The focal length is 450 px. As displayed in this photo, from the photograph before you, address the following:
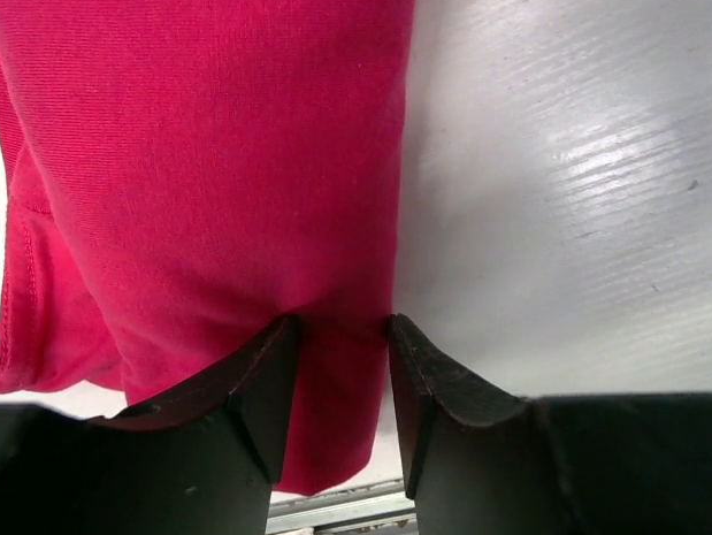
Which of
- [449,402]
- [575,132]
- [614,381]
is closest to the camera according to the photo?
[449,402]

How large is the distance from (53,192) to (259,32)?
0.231 ft

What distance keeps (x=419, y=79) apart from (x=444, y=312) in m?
0.074

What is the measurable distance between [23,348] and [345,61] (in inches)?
6.31

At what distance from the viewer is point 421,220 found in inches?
5.64

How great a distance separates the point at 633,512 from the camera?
2.9 cm

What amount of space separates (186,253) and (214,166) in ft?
0.086

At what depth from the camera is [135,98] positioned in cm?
10.6

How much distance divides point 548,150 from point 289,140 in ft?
0.242

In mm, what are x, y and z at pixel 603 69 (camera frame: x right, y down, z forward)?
(66, -53, 119)

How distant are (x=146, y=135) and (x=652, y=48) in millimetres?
130

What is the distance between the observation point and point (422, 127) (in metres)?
0.133

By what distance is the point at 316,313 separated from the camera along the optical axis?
13.3cm

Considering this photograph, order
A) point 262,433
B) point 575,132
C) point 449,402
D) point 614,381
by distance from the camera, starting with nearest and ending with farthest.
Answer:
point 449,402 → point 262,433 → point 575,132 → point 614,381

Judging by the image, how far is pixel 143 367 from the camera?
15.0cm

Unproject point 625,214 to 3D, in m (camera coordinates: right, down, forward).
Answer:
(0.079, -0.016, 0.131)

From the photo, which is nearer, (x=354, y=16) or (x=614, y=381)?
(x=354, y=16)

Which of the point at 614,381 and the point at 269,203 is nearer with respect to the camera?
the point at 269,203

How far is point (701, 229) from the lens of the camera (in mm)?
128

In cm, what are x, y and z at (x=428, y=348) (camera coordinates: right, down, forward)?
(1.8, 2.0, 10.9)

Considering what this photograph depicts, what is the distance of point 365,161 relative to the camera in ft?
0.379

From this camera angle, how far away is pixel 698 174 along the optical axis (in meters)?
0.123
